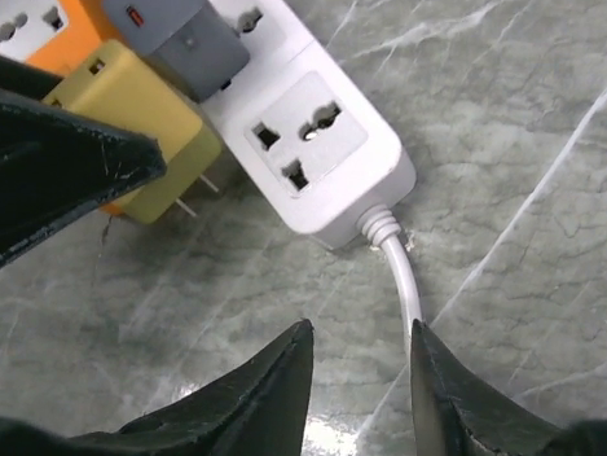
Suppose the yellow plug is centered in the frame; which way should the camera turn to center the white power strip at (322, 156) instead, right or left? Answer: right
Moving the grey adapter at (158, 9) which way, left or right, would make it more off-centre in the picture? Answer: left
Would nudging the yellow plug a little to the right in the camera's view make the gap between the yellow plug and the gripper smaller or larger? Answer: smaller
Would the test x < width / 2 evaluate to true for the grey adapter? Answer: yes
